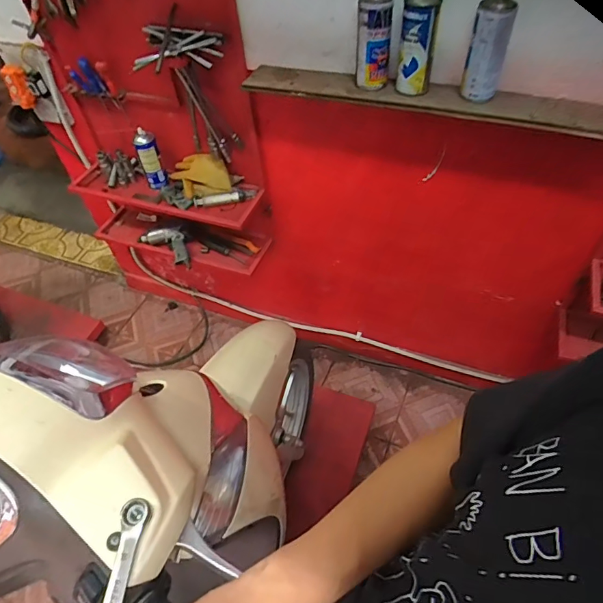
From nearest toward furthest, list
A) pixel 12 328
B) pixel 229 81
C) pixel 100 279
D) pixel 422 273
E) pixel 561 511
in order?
pixel 561 511 → pixel 229 81 → pixel 422 273 → pixel 12 328 → pixel 100 279

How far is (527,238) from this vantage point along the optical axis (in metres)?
1.12

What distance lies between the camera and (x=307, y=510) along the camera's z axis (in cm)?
122.7

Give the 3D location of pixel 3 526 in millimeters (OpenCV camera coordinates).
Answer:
(-237, 179, 361)

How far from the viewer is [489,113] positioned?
0.84 meters

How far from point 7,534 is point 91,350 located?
0.710 ft

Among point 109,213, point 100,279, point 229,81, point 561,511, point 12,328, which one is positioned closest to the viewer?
point 561,511

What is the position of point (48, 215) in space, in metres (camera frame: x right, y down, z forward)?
(-1.439, -0.488, 2.548)

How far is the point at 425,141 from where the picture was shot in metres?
0.96

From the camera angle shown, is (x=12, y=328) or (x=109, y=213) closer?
(x=109, y=213)

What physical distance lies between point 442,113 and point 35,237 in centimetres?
217.1

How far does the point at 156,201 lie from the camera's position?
1.29 meters

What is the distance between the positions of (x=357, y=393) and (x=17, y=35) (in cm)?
149.6

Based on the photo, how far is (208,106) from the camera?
1095 millimetres

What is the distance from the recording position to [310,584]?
0.36 m

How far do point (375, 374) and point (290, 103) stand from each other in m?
1.04

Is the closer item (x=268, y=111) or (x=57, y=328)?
(x=268, y=111)

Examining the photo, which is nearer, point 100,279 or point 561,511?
point 561,511

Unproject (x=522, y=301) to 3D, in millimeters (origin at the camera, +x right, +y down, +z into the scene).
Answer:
(620, 1, 1269)

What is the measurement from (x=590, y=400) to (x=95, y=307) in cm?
206.8

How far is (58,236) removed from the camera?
2296 mm

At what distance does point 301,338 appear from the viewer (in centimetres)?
176.8

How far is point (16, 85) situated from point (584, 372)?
1554 mm
